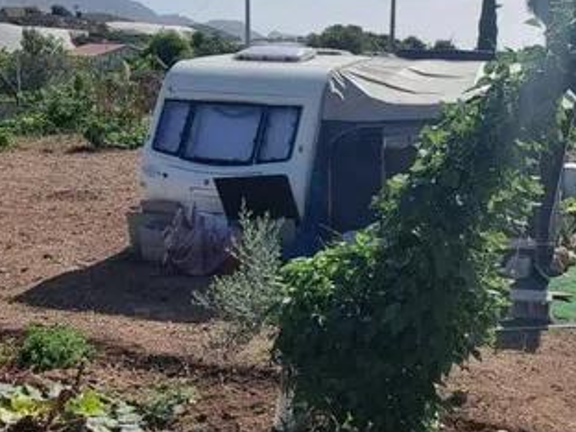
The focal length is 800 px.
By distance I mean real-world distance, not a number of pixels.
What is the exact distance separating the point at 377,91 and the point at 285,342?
5491 millimetres

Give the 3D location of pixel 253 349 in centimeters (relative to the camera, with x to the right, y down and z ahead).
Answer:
(-26, 106, 644)

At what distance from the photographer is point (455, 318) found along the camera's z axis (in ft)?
13.6

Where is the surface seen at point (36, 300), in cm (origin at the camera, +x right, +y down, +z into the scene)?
(-252, 84, 836)

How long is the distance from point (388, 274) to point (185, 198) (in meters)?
5.51

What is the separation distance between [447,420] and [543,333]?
8.45ft

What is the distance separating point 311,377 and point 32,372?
2559mm

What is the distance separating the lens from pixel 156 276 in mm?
9203

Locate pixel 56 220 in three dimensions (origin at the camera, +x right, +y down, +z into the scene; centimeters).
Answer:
(-334, 6, 1201)

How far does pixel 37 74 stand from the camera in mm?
27743

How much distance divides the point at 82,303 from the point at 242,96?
2.91m

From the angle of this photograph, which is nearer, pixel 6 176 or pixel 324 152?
pixel 324 152

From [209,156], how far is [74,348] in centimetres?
361

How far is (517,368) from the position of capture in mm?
6483

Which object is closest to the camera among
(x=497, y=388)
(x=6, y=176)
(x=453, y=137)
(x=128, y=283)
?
(x=453, y=137)

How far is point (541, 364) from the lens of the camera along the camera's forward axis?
6.63 metres

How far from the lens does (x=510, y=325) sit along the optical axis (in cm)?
773

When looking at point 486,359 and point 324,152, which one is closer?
point 486,359

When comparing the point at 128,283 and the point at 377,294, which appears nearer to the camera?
the point at 377,294

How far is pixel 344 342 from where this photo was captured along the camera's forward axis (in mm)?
4133

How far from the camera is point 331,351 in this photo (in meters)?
4.18

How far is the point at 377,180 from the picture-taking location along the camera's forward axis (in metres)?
9.25

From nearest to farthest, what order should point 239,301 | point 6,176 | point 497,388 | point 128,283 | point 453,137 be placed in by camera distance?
point 453,137
point 239,301
point 497,388
point 128,283
point 6,176
